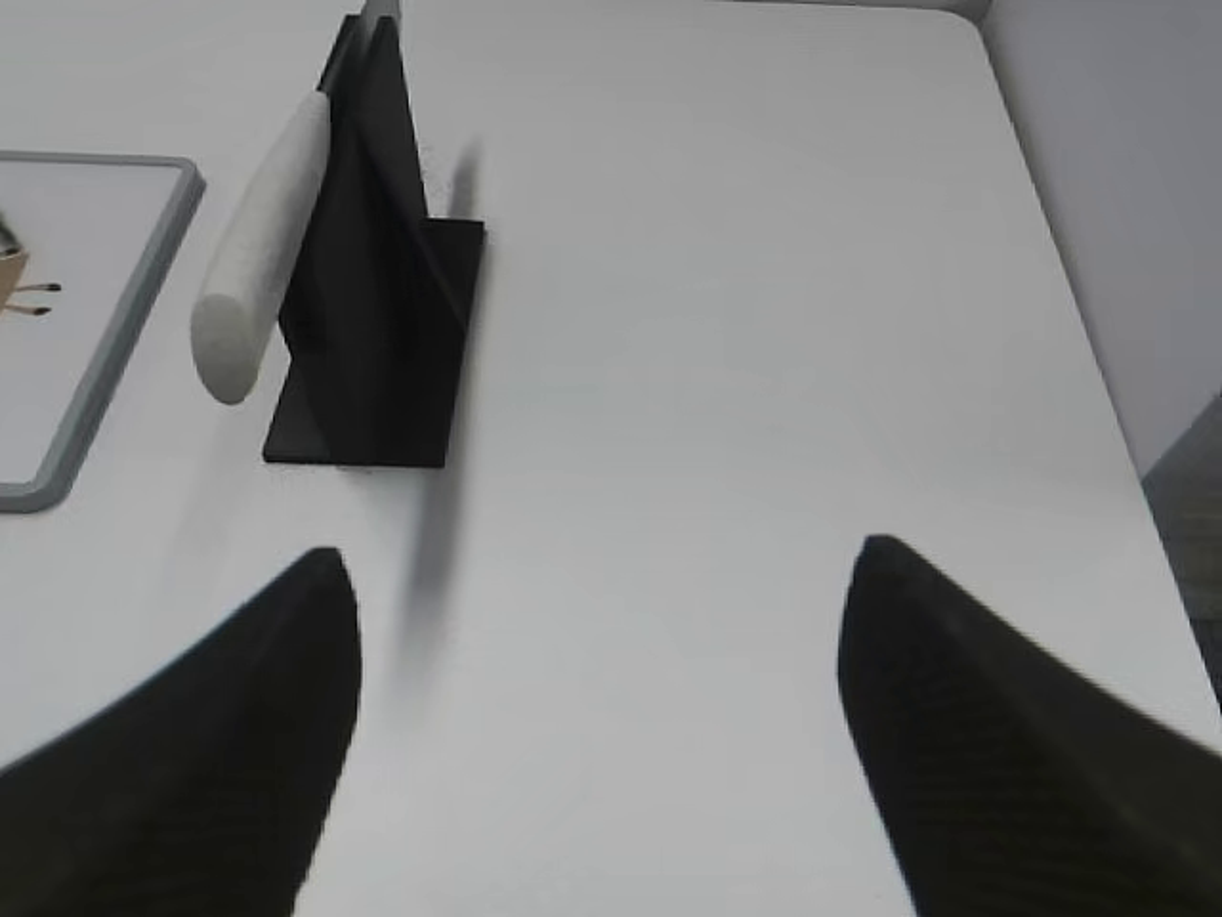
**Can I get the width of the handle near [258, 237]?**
That'd be about 22 mm.

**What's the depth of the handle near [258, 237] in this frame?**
Approximately 284 mm.

